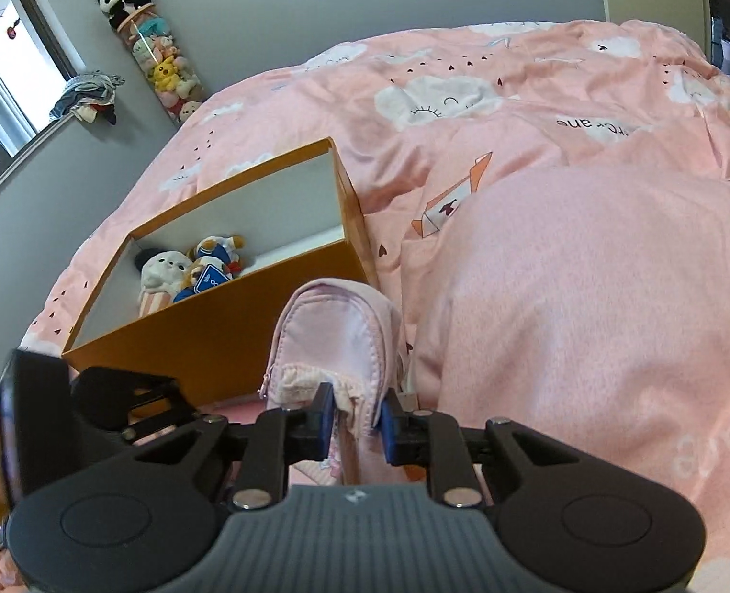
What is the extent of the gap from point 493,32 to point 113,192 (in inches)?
70.77

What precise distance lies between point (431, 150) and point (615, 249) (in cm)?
30.3

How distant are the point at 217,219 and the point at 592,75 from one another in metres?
0.69

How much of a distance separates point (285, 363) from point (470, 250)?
130 mm

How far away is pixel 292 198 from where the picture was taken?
412 millimetres

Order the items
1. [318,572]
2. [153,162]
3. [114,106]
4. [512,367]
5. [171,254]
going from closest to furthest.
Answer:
[318,572] → [512,367] → [171,254] → [153,162] → [114,106]

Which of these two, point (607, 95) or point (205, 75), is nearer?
point (607, 95)

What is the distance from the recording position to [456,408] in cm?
17.5

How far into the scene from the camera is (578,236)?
6.27 inches

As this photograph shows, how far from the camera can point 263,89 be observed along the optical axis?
93.6 cm

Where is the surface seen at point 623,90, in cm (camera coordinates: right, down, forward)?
(43.7, -35.4, 41.4)

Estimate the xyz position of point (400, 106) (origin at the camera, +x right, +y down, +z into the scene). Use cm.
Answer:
(5.8, -30.4, 51.5)

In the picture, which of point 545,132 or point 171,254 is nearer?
point 545,132

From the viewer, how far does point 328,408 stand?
0.362 ft

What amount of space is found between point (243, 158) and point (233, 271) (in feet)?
0.71

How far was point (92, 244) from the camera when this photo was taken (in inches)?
24.16

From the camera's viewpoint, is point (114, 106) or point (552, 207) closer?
point (552, 207)

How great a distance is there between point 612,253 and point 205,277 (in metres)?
0.36

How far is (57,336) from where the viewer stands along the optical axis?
44.6cm

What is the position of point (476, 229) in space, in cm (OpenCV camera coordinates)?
(7.2, -4.4, 22.3)

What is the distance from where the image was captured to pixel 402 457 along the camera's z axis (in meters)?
0.09

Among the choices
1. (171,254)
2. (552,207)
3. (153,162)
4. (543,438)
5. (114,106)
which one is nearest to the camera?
(543,438)

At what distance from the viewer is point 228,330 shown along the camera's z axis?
24.8 cm
